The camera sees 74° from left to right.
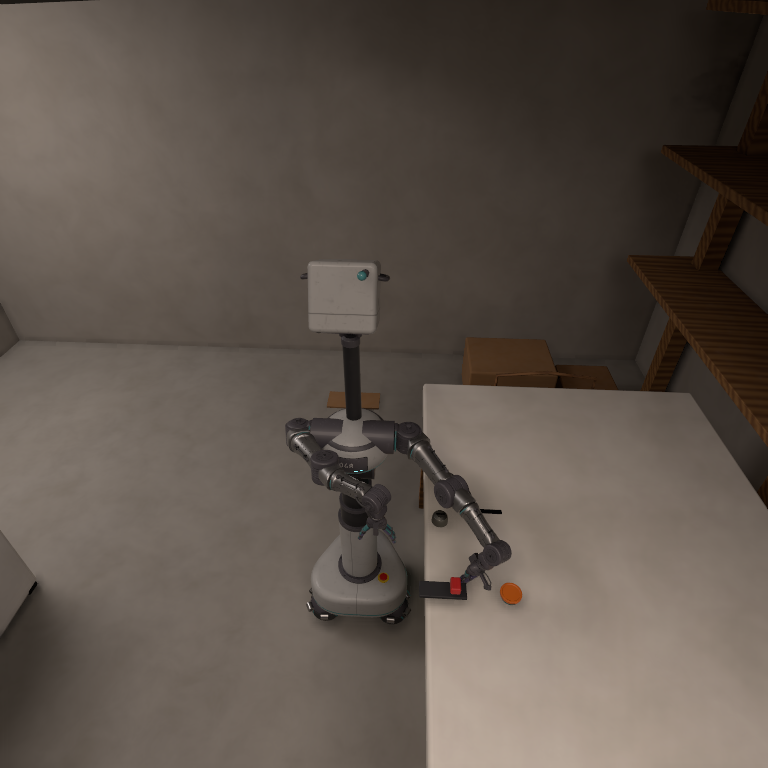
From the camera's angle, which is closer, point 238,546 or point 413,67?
point 238,546

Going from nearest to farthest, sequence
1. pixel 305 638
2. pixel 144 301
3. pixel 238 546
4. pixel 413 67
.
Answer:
pixel 305 638
pixel 238 546
pixel 413 67
pixel 144 301

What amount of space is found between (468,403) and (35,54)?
3.06 meters

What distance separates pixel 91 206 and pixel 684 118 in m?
3.65

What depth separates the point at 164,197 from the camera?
329.5cm

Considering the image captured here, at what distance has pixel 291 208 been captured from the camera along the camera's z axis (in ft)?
10.81

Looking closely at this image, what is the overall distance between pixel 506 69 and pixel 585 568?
2.56m

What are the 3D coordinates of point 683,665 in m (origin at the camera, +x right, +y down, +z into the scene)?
(0.800, 0.752, 1.366)

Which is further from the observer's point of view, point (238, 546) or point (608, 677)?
point (238, 546)

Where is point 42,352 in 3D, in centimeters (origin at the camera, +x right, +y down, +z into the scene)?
(-262.4, -24.2, 392.7)

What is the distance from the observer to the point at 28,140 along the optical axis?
3.12m

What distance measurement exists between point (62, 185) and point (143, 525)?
2254 millimetres

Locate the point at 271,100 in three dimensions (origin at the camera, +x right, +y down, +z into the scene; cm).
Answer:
(-64.2, -161.9, 291.8)

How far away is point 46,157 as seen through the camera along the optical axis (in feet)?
10.43

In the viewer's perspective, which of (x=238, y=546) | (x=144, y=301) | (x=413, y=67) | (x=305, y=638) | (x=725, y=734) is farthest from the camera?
(x=144, y=301)

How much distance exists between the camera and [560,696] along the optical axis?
1.30 meters

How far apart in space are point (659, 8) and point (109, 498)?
384.6 cm

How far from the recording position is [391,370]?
3.76 m

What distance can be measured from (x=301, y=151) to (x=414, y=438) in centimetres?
220.6

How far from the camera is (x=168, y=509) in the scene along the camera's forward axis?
2.75 m

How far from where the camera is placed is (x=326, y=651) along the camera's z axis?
7.119ft

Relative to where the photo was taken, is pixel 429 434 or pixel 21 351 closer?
pixel 429 434

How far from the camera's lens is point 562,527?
171.3 cm
